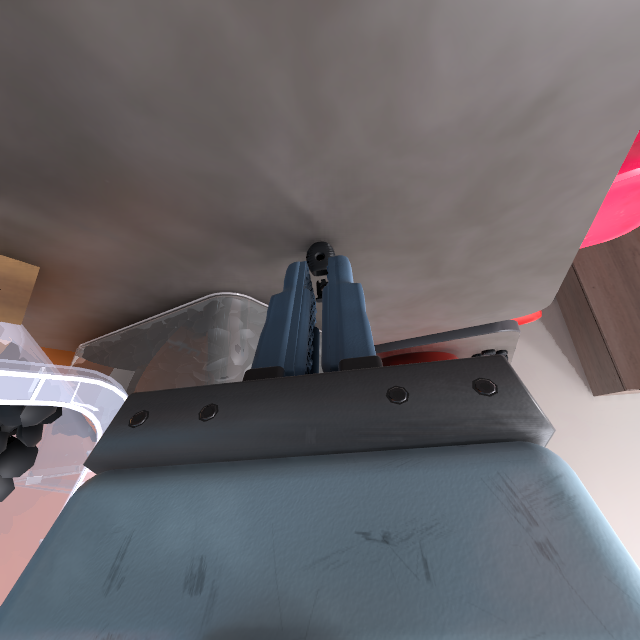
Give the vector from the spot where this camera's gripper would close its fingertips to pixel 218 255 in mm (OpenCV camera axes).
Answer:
(-64, -20, 24)

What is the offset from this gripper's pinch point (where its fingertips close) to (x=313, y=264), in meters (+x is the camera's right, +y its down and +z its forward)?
(-0.005, -0.011, 0.010)

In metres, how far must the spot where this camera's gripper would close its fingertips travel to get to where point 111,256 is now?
0.13

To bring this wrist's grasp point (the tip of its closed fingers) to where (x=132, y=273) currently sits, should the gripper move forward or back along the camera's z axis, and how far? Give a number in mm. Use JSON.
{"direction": "forward", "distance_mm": 38}

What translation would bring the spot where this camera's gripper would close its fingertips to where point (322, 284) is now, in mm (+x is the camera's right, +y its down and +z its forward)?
(0, 0, 7)

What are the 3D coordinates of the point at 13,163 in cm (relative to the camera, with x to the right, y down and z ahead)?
(-12.0, -6.1, 11.1)

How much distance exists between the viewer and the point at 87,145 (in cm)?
10.5

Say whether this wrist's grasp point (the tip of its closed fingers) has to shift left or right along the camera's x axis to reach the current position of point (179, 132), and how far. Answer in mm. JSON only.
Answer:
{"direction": "left", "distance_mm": 52}

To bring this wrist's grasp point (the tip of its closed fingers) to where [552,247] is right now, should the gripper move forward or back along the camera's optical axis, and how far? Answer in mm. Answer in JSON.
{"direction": "forward", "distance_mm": 37}

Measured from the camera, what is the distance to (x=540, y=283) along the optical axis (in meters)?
0.24

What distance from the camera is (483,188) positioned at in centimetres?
13.6

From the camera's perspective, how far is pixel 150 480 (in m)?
0.05

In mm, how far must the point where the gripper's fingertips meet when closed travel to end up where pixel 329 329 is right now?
59

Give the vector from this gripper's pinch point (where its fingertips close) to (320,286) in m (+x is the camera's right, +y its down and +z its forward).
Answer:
(-0.001, 0.002, 0.007)

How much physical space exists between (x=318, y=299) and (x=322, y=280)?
0.038 ft

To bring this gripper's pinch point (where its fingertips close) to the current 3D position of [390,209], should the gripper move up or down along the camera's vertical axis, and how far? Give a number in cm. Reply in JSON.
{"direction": "up", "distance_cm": 3.7}

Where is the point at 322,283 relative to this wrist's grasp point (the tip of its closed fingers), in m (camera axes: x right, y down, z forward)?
(0.000, 0.000, 0.007)

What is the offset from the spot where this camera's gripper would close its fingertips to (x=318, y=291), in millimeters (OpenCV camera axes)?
(-2, 5, 6)
